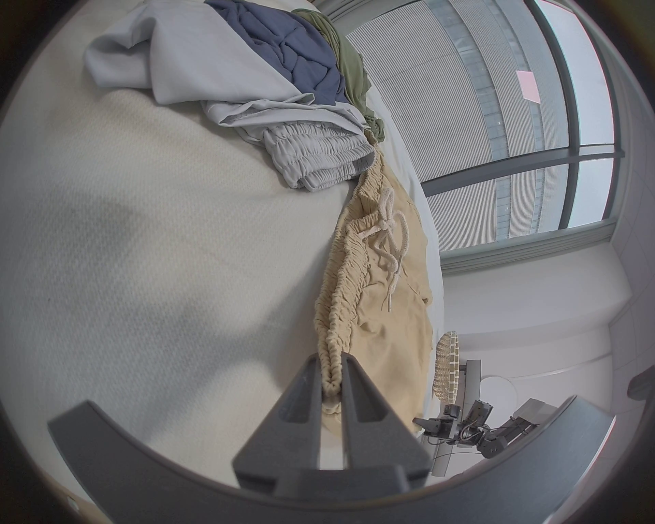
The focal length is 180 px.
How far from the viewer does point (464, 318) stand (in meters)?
1.58

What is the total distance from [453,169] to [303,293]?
1.78 meters

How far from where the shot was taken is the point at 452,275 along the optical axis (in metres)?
1.92

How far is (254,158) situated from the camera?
0.10 meters

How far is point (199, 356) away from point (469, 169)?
1884mm

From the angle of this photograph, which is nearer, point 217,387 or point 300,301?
point 217,387

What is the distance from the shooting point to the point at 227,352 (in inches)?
2.80

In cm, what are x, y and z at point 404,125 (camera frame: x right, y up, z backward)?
(59.4, 107.6, -109.7)

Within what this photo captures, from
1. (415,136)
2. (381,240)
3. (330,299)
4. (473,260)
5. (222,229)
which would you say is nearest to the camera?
(222,229)

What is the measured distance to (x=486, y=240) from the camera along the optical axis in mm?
1528

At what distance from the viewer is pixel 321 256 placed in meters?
0.13

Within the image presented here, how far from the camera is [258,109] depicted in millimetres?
84

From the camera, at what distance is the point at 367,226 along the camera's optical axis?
153 mm

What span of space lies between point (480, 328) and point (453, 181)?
149.3 centimetres

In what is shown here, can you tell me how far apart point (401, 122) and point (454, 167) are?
1.994 feet

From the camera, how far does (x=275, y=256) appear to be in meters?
0.10

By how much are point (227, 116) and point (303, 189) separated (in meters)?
0.07

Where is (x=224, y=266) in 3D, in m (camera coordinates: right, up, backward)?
(-0.050, -0.002, -0.078)

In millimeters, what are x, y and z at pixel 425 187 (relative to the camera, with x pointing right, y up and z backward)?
(886, 689, -1411)

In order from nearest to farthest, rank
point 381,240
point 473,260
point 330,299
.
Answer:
point 330,299 → point 381,240 → point 473,260

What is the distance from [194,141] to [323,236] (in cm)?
10.8

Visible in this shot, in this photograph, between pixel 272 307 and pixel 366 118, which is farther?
pixel 366 118
